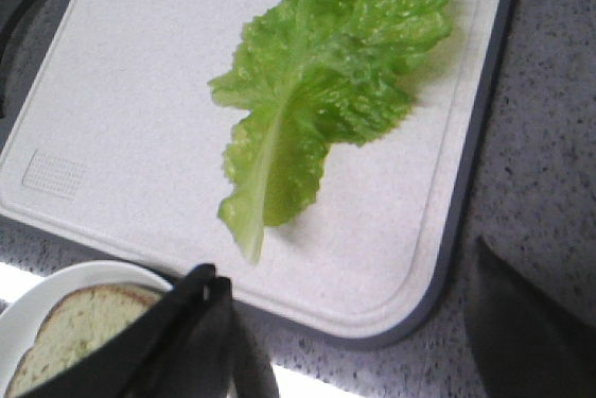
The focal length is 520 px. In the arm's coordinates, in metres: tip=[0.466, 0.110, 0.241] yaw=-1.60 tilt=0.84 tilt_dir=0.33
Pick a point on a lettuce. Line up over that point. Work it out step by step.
Lettuce: at (323, 71)
Spot straight below the gripper: (454, 336)
Error right in the picture ≈ -0.044 m
Error up in the picture ≈ 0.121 m
Picture right, in the arm's axes = (cos(yaw), sin(yaw)) = (cos(-1.60), sin(-1.60)) = (-0.029, -1.000)
Picture up, in the arm's axes = (-sin(yaw), cos(yaw)) = (1.000, -0.029)
Move = error right * picture right + error up * picture up = -0.044 * (-0.029, -1.000) + 0.121 * (1.000, -0.029) = (0.122, 0.040) m
New position = tip + move = (0.466, 0.110) + (0.122, 0.040) = (0.588, 0.150) m
Length of the move = sqrt(0.122^2 + 0.040^2) = 0.128 m
Lined up before the move (within 0.02 m)? 0.128 >= 0.02, so no
